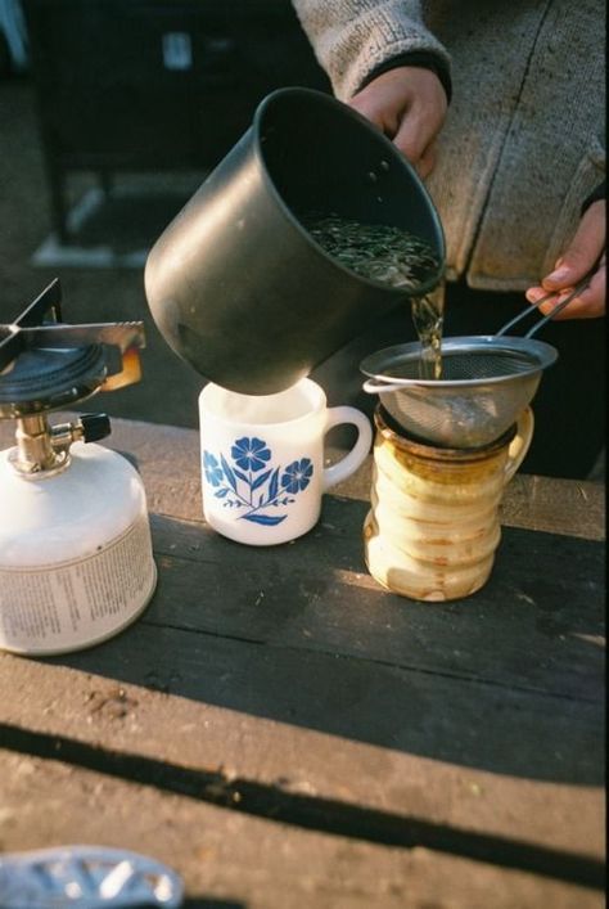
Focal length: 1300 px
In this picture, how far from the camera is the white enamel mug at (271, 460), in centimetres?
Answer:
Somewhere near 79.5 centimetres.
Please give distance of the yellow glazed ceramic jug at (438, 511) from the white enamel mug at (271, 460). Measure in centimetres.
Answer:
The distance is about 10.9 centimetres.
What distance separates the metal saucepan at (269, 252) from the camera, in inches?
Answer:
Roughly 26.0 inches.
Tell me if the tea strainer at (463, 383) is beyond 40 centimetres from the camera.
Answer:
Yes.
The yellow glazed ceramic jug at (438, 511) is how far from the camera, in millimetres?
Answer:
I'd say 759 millimetres.
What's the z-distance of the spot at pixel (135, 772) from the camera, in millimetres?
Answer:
696 millimetres.
